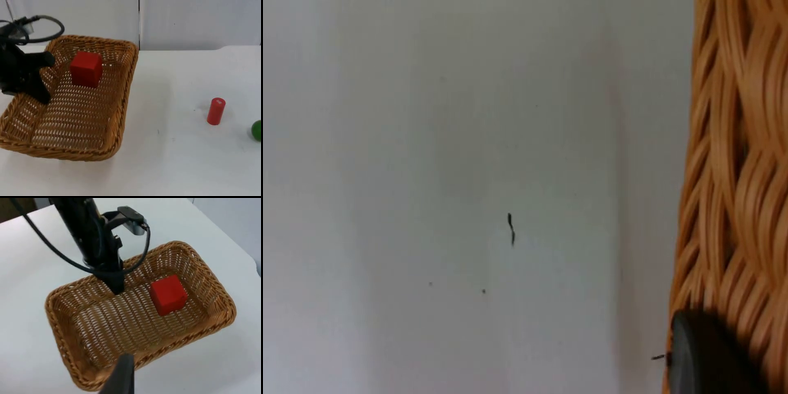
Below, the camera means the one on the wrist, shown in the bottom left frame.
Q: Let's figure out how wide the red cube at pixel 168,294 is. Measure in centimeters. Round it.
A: 7 centimetres
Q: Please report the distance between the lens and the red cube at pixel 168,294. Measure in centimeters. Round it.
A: 52 centimetres
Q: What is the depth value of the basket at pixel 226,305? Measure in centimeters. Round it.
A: 46 centimetres
